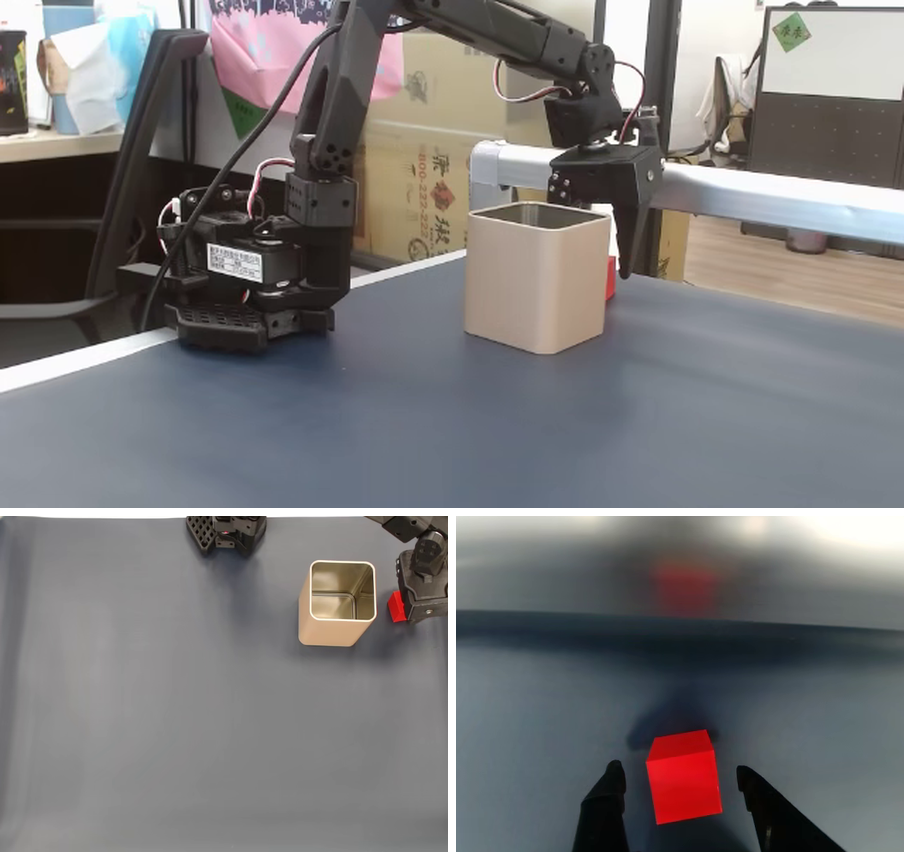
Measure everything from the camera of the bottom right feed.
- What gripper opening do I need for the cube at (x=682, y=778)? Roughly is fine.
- 3 centimeters
